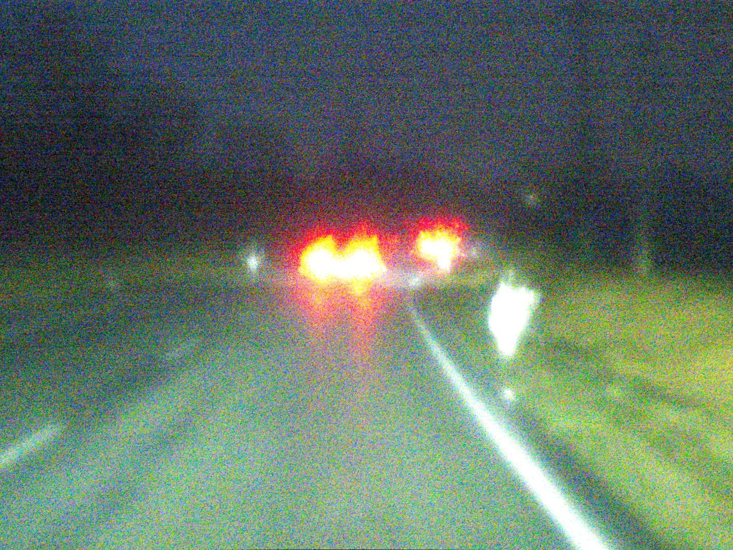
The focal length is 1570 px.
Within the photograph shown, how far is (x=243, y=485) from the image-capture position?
33.3 ft

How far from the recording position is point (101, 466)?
10.7 meters

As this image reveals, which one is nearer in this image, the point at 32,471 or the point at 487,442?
the point at 32,471

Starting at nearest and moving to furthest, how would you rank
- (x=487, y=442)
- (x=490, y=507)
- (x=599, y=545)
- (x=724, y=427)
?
(x=599, y=545) < (x=490, y=507) < (x=487, y=442) < (x=724, y=427)

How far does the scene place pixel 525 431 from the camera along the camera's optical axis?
12.9m

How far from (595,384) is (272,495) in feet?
26.2

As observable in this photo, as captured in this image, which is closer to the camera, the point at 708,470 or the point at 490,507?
the point at 490,507

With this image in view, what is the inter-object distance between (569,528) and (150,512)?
238 centimetres

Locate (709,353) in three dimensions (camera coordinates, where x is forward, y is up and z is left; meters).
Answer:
(19.82, -0.98, -4.31)

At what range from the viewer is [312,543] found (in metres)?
8.21

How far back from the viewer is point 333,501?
9.61 metres

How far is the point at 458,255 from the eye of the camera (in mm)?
76357

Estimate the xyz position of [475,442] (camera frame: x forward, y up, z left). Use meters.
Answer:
(12.50, -1.32, -0.87)

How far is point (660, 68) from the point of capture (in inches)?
1307

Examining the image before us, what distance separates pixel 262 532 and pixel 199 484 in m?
1.79

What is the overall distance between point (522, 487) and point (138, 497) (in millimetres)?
2488

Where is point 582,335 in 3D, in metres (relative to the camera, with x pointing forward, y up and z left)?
(27.55, -1.05, -3.79)

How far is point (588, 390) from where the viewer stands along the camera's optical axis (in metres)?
16.2

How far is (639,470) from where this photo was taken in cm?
1051

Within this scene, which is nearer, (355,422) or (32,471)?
(32,471)

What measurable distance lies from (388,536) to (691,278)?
21.9 m

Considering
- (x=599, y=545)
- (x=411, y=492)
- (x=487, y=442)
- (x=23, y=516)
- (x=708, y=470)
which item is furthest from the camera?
(x=487, y=442)

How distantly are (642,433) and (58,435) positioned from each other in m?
4.75
